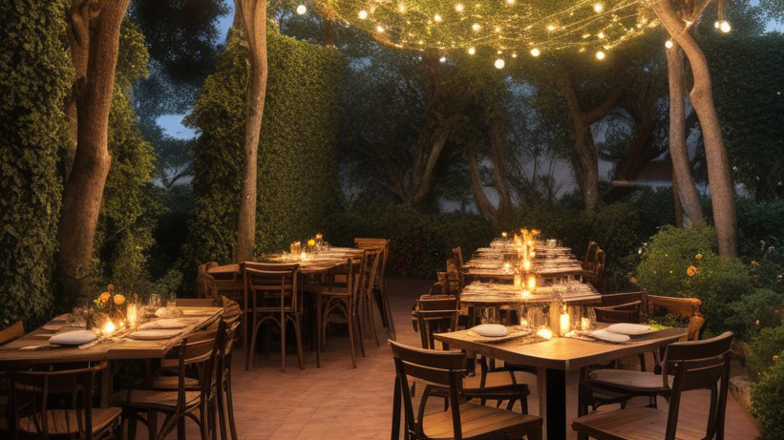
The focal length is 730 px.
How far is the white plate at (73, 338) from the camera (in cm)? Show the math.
Edge pixels: (49, 338), (97, 338)
True size ≈ 24.1 cm
Size in the image = 97 - 49 = 48 px
Distance from the camera = focal length × true size / size in the image = 730 × 24.1 / 48 = 366.5 cm
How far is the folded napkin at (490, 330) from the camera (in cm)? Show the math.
Edge pixels: (472, 330), (508, 330)
True size ≈ 18.1 cm
Size in the image = 508 - 472 = 36 px
Distance from the camera = focal length × true size / size in the image = 730 × 18.1 / 36 = 367.0 cm
